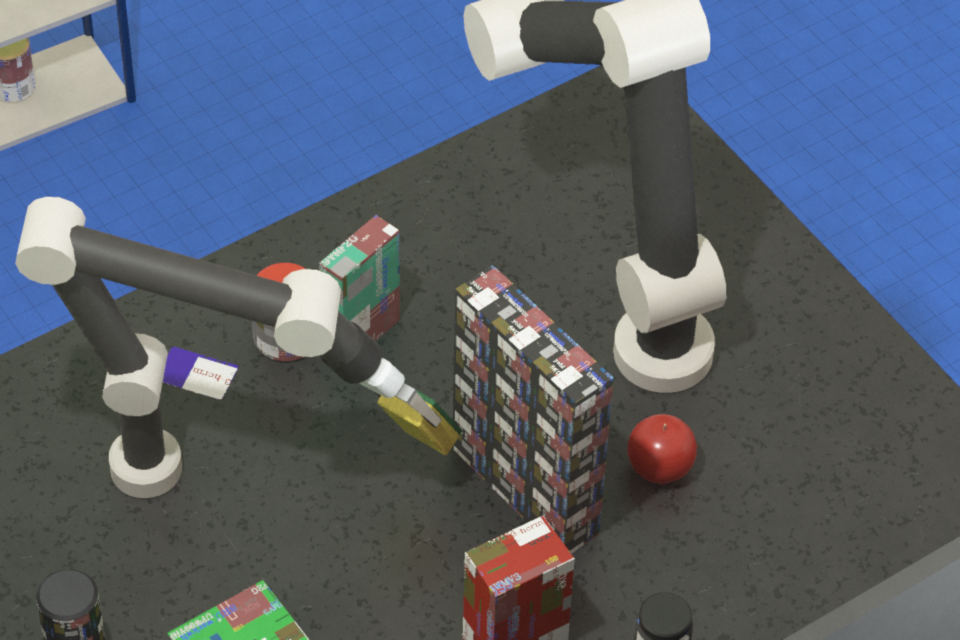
Along the viewing direction, how far away is pixel column 325, row 306? I need it in meters. Answer: Approximately 3.07 m.
Along the viewing direction, how far away is the box near column 519, row 586? I need it in meters. Answer: Approximately 3.12 m.
Along the viewing direction, how far away is the card near column 198, row 373? I need it in meters. Answer: Approximately 3.50 m.
Along the viewing direction, how far away is the sponge near column 420, row 426? I need it in meters. Answer: Approximately 3.24 m.
Along the viewing direction, how far away is pixel column 290, row 308? I need it in meters. Answer: Approximately 3.06 m.
Along the viewing direction, how far away is pixel column 765, row 166? I need it in meters. Answer: Approximately 4.84 m.
I want the one farther from the camera, pixel column 267, row 602 or pixel column 110, row 287. Answer: Pixel column 110, row 287.
Which one is more in the foreground, pixel column 551, row 604 or pixel column 285, row 45? Answer: Pixel column 551, row 604.
